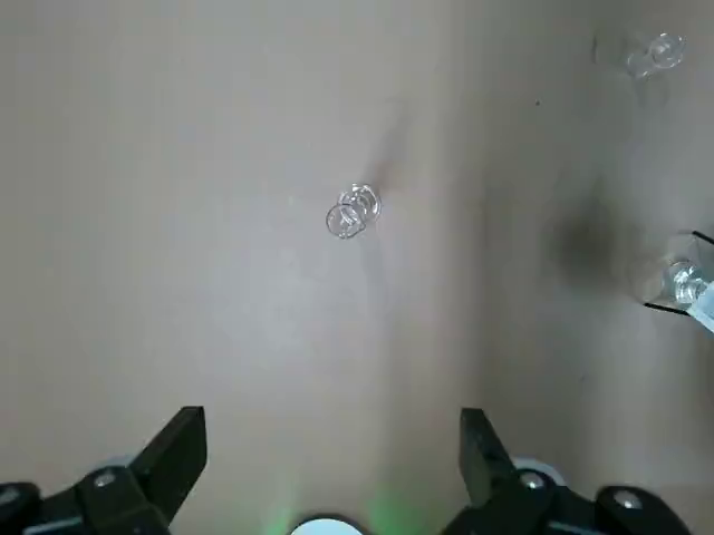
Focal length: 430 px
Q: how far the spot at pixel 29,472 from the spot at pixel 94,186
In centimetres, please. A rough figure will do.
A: My estimate is 50 centimetres.
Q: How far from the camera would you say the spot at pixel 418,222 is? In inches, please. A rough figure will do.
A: That's 24 inches.
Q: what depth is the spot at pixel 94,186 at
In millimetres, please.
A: 609 millimetres from the camera.
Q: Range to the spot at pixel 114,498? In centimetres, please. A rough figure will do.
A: Around 9 centimetres.
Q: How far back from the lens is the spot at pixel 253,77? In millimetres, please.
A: Roughly 570 millimetres.
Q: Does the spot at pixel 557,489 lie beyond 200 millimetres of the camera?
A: Nope.
